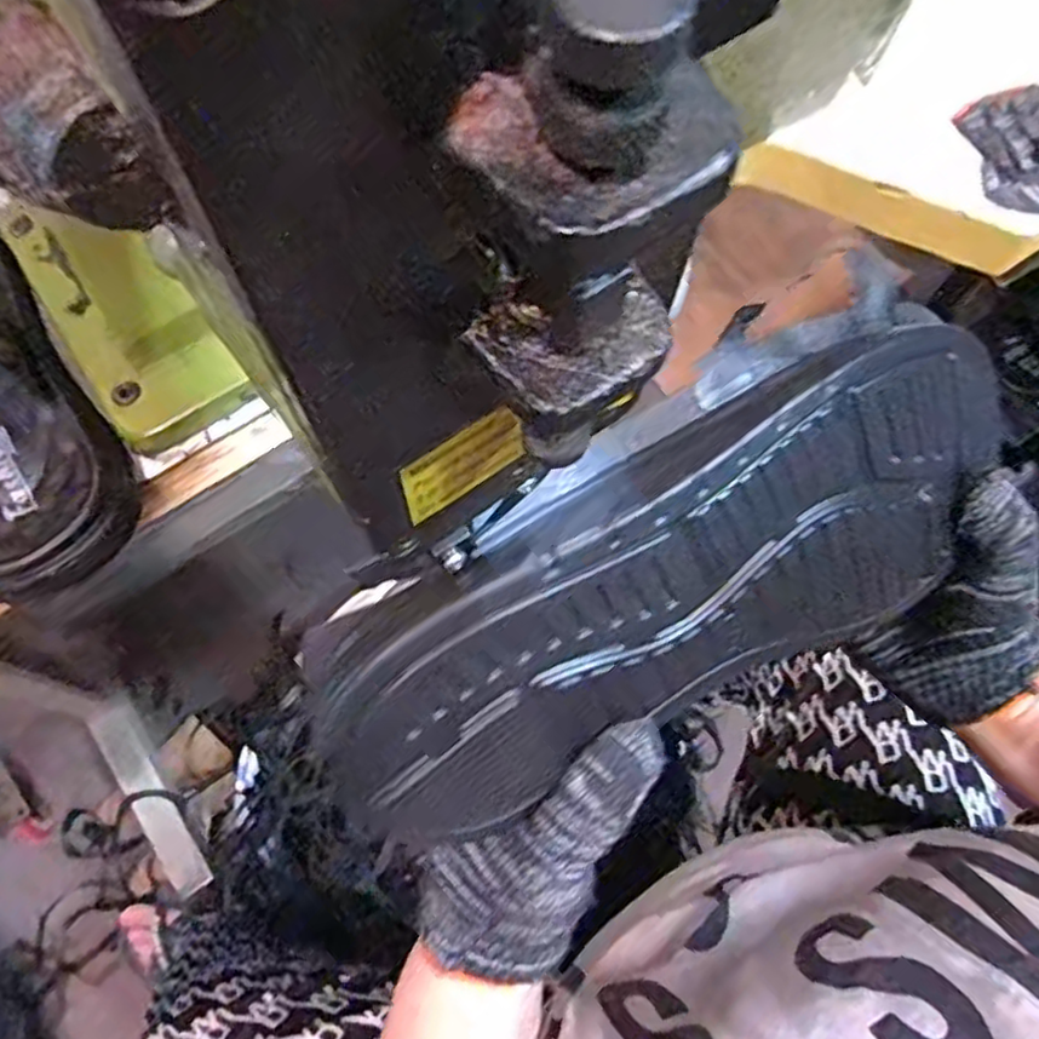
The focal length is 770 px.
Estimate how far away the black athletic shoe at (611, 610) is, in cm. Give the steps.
Edges: (319, 754), (999, 393)
Real span across the line of sight ≈ 26.6 cm
Span in pixels = sqrt((999 - 319)^2 + (754 - 393)^2) = 770 px
Depth = focal length * real span / span in pixels = 770 * 26.6 / 770 = 26.6 cm
